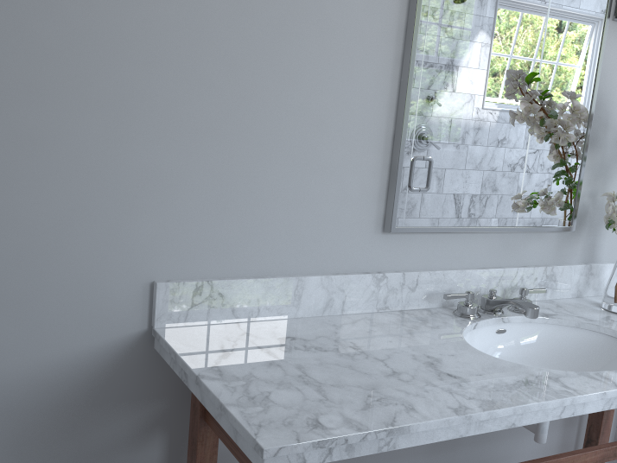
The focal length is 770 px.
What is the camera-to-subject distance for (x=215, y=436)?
6.00 feet

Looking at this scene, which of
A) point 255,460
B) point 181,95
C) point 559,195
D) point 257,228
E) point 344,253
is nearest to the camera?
point 255,460

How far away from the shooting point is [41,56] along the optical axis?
1.58 m

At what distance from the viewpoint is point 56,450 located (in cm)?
176

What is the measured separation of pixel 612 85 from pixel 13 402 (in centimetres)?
189

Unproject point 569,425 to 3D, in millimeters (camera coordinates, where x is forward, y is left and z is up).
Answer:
(2578, -900, -669)

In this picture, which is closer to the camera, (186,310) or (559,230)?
(186,310)

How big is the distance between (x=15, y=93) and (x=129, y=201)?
1.04ft

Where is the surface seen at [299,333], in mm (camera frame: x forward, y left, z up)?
(1839, 21, -245)

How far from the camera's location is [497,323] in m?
2.13

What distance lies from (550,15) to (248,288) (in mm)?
1138

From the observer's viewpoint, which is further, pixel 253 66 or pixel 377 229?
pixel 377 229

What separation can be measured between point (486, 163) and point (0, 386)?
1345 mm

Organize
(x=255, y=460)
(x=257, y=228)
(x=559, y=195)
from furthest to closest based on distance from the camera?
(x=559, y=195)
(x=257, y=228)
(x=255, y=460)

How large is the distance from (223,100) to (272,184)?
0.24 m

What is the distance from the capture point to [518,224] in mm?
2230

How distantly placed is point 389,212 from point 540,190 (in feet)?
1.74

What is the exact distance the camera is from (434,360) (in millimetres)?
1733

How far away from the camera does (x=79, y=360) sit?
1.74m

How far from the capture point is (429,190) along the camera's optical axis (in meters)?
2.06

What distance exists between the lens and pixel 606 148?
237cm

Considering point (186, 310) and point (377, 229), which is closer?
point (186, 310)

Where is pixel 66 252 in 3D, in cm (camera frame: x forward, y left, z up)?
(168, 52, -5)
